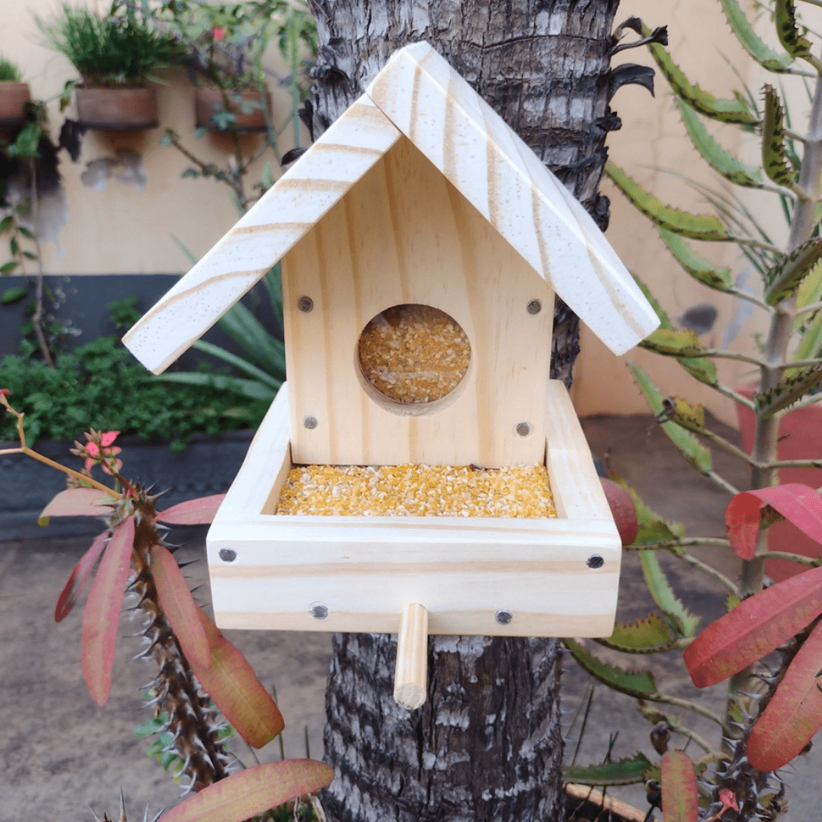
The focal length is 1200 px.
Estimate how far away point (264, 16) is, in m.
2.231
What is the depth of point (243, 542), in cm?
79.1
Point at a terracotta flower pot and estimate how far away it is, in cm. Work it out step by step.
Pixel: (117, 109)
Edge pixels: (77, 107), (156, 110)
Size in the image = sqrt((156 - 77)^2 + (110 - 107)^2) = 79 px
Actual size ≈ 15.0 cm
Distance from the camera = focal length * actual size / size in the image = 1200 * 15.0 / 79 = 227.8 cm
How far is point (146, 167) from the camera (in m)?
2.440
